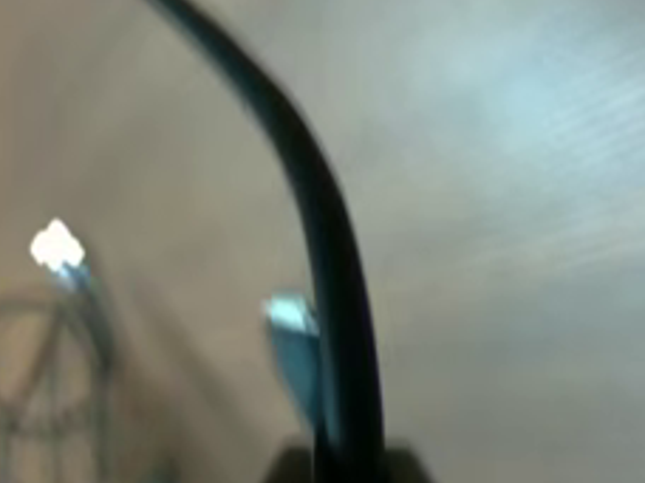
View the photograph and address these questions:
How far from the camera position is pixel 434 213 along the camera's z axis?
0.271 metres

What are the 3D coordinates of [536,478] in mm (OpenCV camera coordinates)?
(61, 67, 265)

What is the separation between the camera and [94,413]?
1.694ft

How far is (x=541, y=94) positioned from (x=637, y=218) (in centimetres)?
3.9

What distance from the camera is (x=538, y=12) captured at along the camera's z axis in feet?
0.733

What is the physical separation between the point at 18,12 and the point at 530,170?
33.9 cm

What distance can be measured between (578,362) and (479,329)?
3.4 cm

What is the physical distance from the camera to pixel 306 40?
296 mm

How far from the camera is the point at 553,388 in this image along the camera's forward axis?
25.1 centimetres

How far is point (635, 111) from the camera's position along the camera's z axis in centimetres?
20.9

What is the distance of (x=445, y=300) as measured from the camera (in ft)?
0.904

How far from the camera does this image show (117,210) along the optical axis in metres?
0.437

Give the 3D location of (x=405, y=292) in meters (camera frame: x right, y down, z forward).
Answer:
(0.026, 0.015, 0.289)

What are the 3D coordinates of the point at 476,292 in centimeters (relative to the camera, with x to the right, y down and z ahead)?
(4.5, 1.4, 26.5)

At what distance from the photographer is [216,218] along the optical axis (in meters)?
0.368

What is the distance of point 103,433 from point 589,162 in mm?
367

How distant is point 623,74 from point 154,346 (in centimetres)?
28.7
